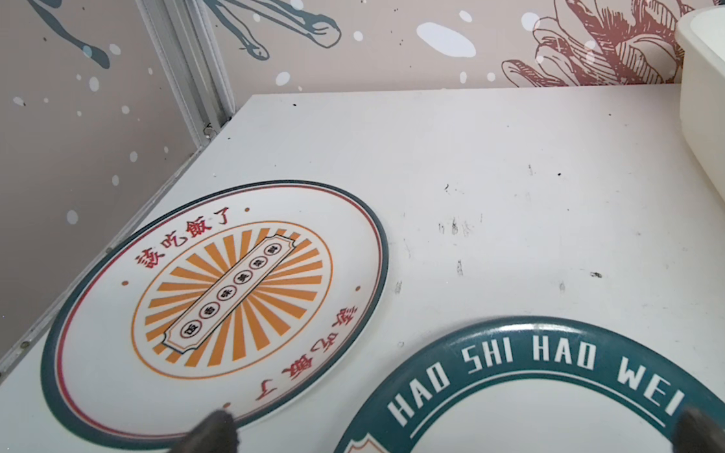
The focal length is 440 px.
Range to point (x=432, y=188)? 33.9 cm.
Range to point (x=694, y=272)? 23.2 cm.
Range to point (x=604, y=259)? 25.5 cm.
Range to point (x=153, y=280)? 31.0 cm.
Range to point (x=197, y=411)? 24.0 cm.
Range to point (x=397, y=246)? 30.1 cm.
